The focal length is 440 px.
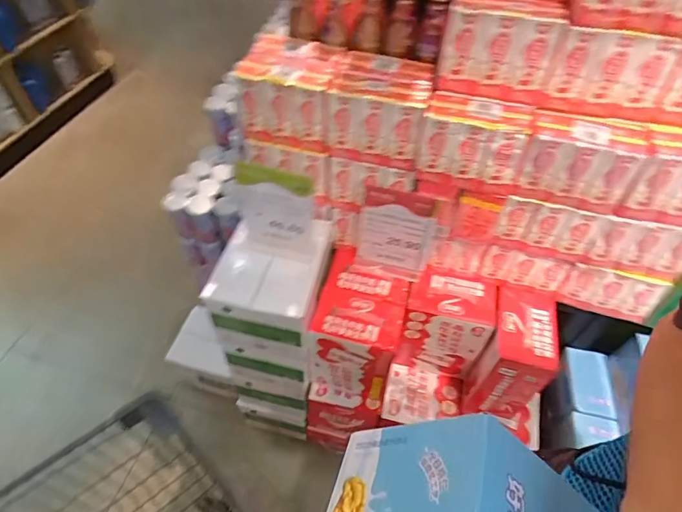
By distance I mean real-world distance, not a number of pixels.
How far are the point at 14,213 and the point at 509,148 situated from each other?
243.2 cm

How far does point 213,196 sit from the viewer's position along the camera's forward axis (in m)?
1.120

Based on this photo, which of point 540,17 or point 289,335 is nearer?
point 540,17

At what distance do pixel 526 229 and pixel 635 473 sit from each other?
2.046 feet

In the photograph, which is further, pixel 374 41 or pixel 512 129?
pixel 374 41

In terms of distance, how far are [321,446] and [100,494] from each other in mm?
751

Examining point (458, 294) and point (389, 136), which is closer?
point (389, 136)

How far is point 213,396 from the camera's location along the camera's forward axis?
4.514 ft

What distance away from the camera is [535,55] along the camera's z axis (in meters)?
0.671

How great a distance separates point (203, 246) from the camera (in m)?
1.176

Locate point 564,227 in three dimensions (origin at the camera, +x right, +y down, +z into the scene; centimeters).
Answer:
(41.2, -5.3, 80.4)

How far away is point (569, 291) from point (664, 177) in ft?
1.047

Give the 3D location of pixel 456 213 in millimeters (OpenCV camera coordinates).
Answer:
(221, -81, 838)

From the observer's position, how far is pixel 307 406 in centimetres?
114.5

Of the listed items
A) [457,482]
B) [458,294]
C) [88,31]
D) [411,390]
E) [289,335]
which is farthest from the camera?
[88,31]

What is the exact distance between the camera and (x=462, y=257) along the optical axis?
95.2 centimetres

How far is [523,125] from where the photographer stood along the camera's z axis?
700 mm

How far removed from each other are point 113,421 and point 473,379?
815 mm

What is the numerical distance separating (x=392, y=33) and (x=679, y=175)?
53.2 centimetres

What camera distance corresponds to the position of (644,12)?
0.598 m

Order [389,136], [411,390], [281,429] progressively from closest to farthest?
[389,136]
[411,390]
[281,429]

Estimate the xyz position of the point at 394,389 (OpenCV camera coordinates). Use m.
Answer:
(0.138, 0.342, 1.120)

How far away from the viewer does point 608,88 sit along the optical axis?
26.94 inches
